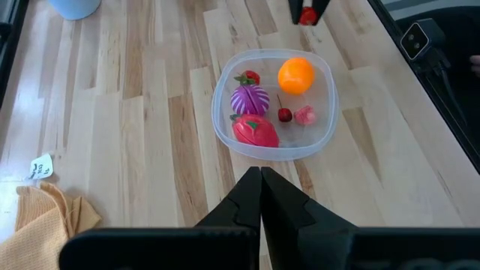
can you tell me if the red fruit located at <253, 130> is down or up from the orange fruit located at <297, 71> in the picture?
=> down
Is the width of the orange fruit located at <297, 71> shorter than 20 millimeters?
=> No.
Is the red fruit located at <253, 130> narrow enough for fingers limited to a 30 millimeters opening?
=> No.
